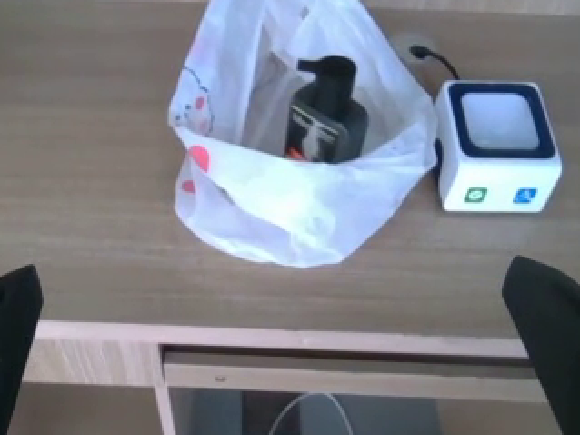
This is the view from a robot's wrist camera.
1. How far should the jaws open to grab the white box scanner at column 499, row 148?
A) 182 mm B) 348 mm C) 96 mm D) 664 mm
C
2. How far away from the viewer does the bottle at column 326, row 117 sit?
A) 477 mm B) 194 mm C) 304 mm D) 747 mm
A
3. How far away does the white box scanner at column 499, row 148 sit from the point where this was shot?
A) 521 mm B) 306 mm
A
